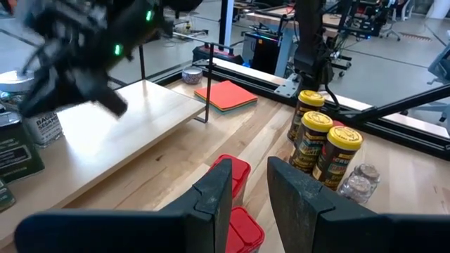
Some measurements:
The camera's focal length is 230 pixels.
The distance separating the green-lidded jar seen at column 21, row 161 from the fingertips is 33.1 centimeters.
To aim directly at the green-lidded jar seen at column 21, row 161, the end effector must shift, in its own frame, down.
